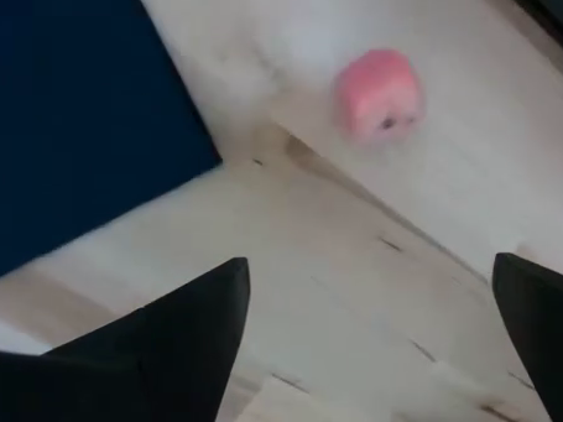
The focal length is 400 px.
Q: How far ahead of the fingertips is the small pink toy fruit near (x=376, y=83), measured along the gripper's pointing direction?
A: ~42 mm.
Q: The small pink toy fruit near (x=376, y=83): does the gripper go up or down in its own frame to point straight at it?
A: Up.
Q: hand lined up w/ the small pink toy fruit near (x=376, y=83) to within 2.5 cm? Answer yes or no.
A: No.
